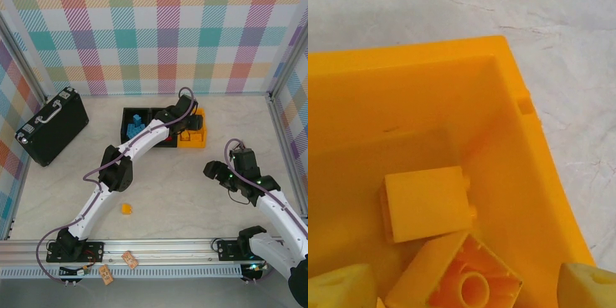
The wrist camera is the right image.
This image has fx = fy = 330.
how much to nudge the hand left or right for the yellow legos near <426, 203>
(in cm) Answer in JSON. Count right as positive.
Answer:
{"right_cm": -1.8}
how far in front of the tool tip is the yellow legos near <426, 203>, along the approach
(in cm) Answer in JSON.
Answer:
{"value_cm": 6.2}
